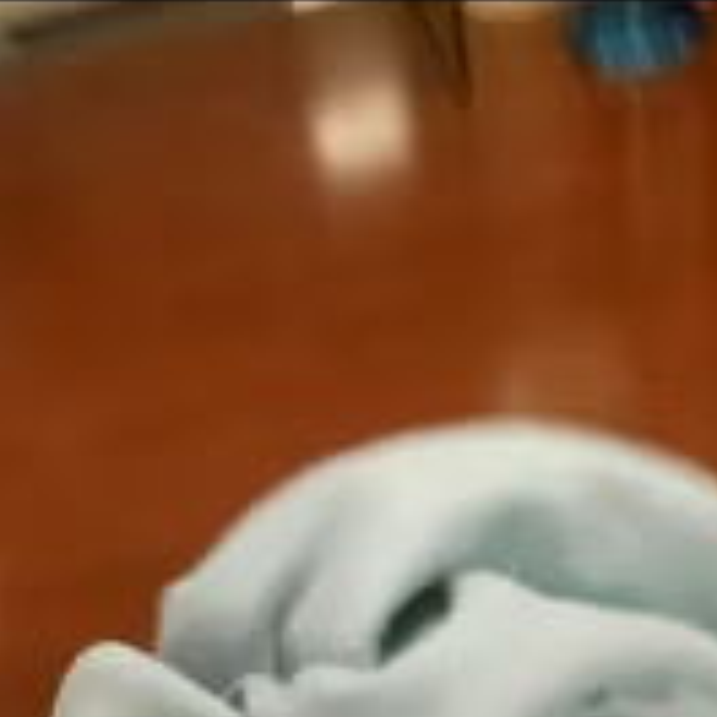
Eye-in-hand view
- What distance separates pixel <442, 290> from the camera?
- 64.0 cm
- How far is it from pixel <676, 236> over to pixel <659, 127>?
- 10.1 cm
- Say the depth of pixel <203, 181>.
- 74.8 cm
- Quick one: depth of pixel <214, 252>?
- 69.4 cm
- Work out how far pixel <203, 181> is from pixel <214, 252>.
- 7.2 cm
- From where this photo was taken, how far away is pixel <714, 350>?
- 57.8 cm
